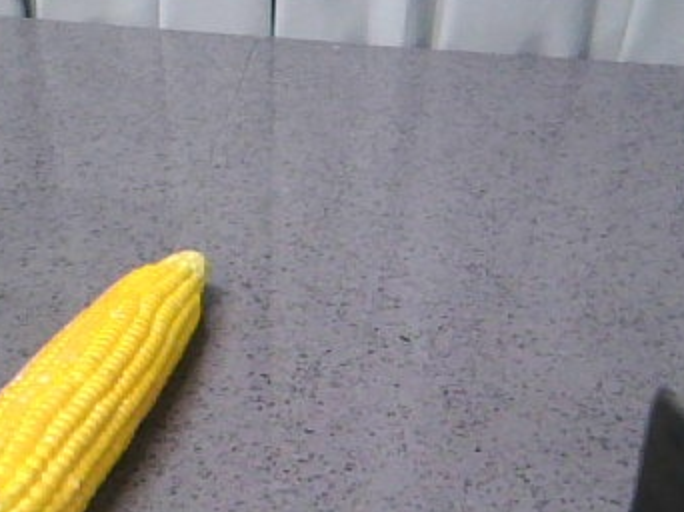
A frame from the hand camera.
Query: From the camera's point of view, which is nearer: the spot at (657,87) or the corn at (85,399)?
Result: the corn at (85,399)
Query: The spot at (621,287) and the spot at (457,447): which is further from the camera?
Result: the spot at (621,287)
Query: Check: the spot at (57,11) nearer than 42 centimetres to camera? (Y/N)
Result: N
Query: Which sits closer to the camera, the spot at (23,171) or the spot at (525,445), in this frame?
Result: the spot at (525,445)
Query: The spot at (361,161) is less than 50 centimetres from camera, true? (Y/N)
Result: N
